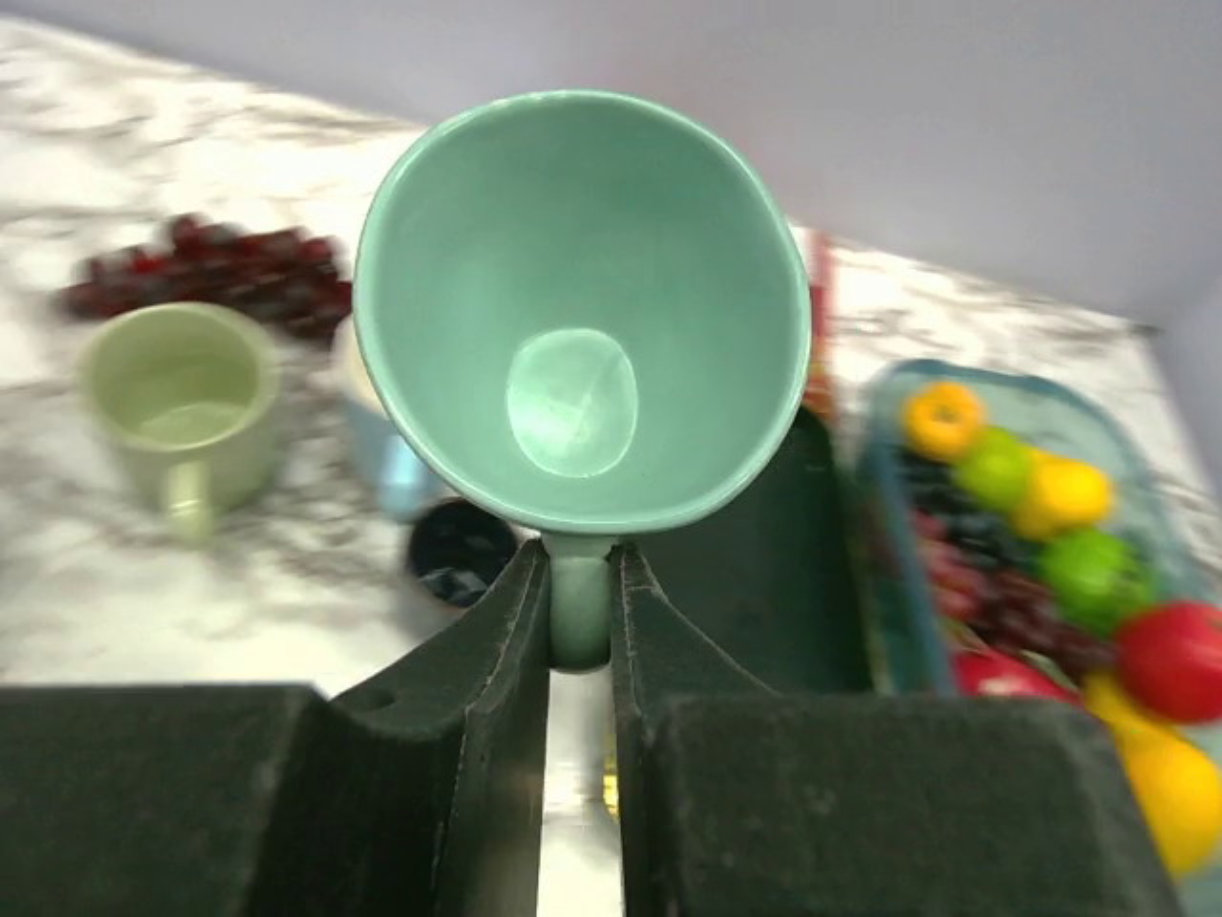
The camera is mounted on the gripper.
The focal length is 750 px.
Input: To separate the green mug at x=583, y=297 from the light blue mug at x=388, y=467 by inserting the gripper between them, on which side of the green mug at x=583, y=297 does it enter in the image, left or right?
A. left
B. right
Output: A. left
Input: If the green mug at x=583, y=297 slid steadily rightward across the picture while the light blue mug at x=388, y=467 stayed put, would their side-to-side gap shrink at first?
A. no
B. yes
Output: A. no
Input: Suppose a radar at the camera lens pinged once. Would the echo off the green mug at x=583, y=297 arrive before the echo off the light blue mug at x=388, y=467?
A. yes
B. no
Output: A. yes
